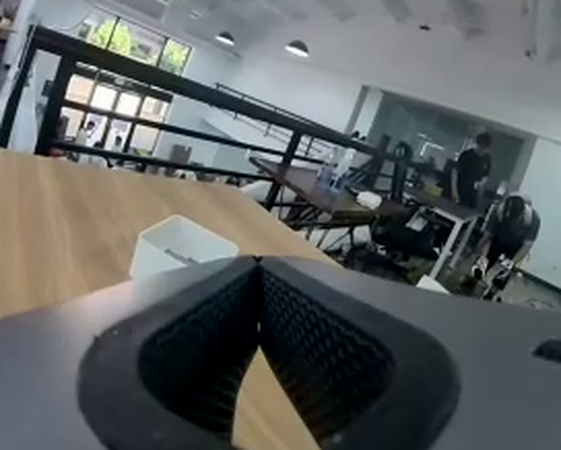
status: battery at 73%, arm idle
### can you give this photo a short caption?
gripper's view of a busy workshop

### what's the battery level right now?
the battery is at 73%.

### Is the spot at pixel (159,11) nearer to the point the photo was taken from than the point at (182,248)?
no

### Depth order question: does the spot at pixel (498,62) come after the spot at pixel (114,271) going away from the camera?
yes

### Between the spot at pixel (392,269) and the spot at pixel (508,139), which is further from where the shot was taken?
the spot at pixel (508,139)

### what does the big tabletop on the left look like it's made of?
light wood or wood laminate

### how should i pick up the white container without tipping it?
grip it gently by its sides and keep it level so nothing inside spills.

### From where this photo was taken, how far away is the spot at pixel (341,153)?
around 1.58 m

